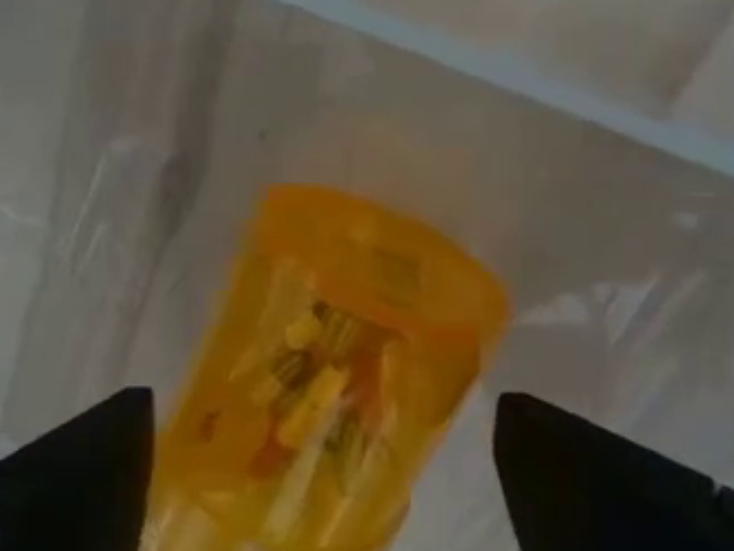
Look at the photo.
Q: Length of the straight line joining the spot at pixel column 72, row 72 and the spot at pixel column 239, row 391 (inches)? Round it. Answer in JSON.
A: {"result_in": 2}
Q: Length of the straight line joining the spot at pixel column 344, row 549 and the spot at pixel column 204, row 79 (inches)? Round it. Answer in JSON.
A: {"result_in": 3}
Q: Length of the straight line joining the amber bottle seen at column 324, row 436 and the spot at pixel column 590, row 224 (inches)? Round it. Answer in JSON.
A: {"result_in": 2}
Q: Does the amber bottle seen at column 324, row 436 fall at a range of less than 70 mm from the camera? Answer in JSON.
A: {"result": false}
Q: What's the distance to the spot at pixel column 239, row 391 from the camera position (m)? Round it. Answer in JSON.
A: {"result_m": 0.11}
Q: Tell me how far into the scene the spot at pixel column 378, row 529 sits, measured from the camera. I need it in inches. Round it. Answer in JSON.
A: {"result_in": 5}
